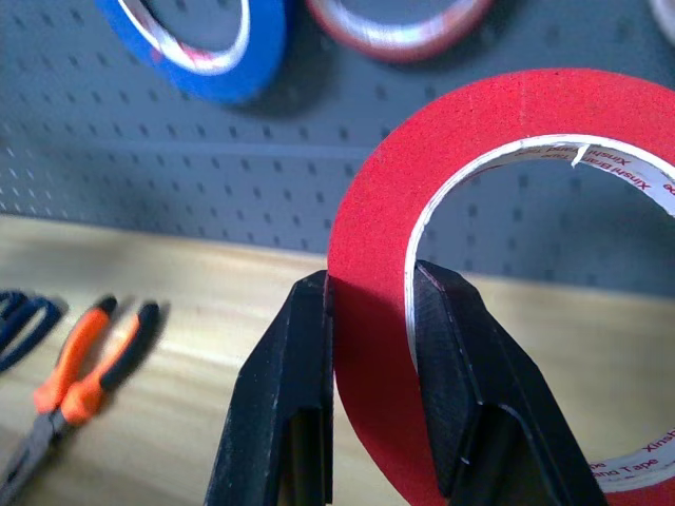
Question: Judging from the image, how far is pixel x=240, y=293 from pixel x=59, y=342 (cm)?
Answer: 15.0

Question: Judging from the image, how far is pixel x=132, y=105 from pixel x=367, y=59 (cm)?
Answer: 16.8

Question: Judging from the image, how far is pixel x=249, y=211 from pixel x=182, y=471 (cm)?
Answer: 17.8

Question: What's the camera's distance to pixel x=367, y=59 (cm)?
Answer: 20.0

Question: 49 centimeters: is pixel x=249, y=211 farther than that from the camera?
Answer: no

